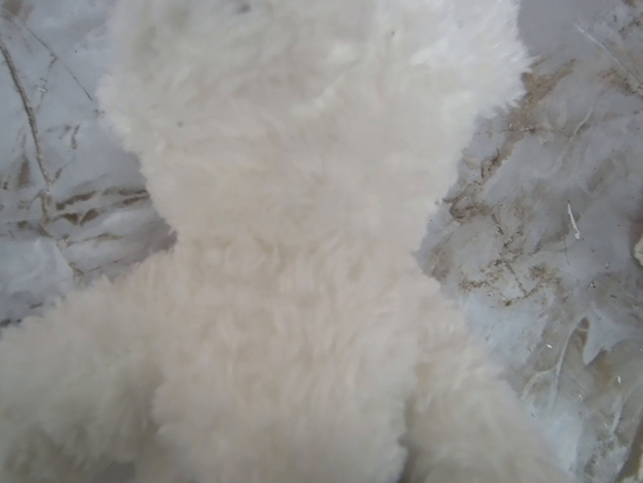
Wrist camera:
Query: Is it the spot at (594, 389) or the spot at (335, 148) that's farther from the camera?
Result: spot at (594, 389)
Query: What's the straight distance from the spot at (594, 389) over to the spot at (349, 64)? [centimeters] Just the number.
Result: 19.6
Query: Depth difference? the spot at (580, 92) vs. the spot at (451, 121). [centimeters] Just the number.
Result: 12.8
